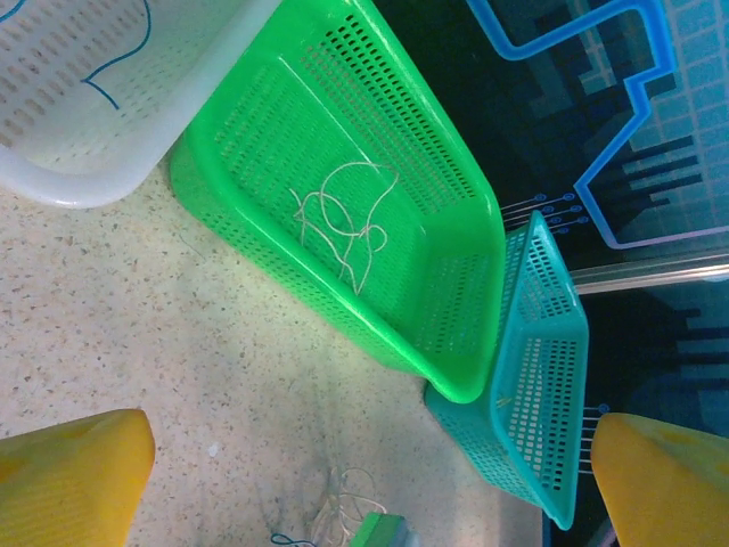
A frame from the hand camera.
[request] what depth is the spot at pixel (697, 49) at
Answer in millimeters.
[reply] 464 mm or so.
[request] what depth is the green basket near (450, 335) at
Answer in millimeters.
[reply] 483 mm or so.
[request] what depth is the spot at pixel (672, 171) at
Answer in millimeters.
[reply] 622 mm or so.
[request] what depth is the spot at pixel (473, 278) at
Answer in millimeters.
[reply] 515 mm or so.
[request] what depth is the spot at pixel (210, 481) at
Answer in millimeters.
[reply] 308 mm or so.
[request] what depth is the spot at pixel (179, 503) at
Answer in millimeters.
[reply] 289 mm or so.
